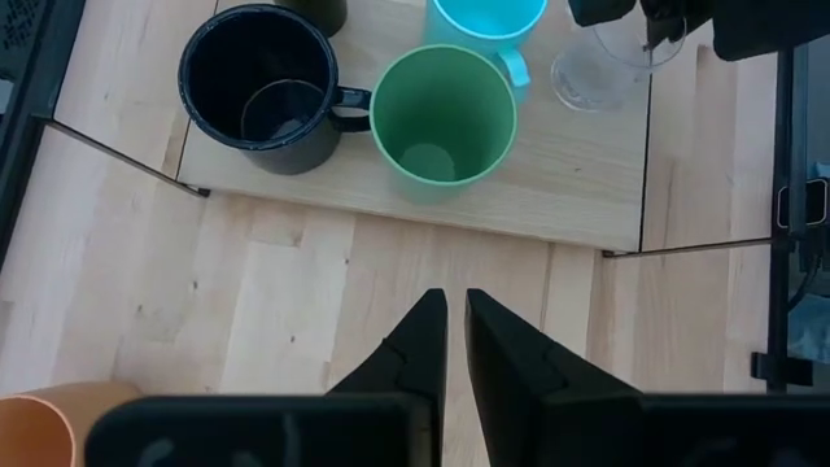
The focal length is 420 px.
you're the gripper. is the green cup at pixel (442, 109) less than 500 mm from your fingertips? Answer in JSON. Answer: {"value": true}
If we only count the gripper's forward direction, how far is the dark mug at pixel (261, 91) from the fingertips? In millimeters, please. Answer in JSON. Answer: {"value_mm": 280}
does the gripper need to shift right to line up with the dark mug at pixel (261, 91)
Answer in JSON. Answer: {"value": false}
